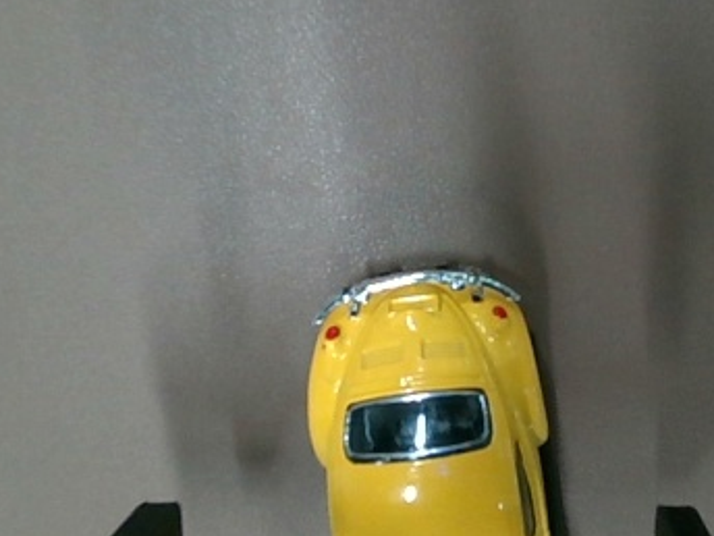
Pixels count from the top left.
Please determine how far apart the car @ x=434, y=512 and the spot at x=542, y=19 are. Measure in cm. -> 9.4
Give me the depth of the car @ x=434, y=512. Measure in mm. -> 139
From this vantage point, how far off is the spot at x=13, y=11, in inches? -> 6.7
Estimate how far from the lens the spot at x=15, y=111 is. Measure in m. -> 0.173
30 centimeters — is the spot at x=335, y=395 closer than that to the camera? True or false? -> true
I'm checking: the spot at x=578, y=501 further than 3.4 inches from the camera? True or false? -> true
